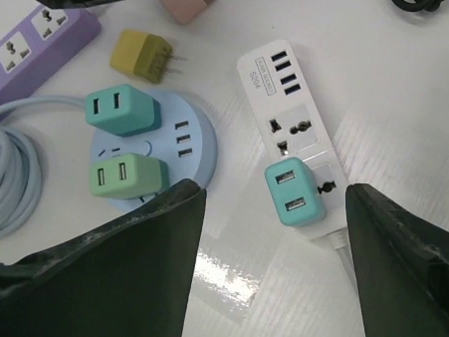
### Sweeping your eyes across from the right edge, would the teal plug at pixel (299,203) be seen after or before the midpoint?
before

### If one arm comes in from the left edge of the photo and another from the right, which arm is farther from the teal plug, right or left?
left

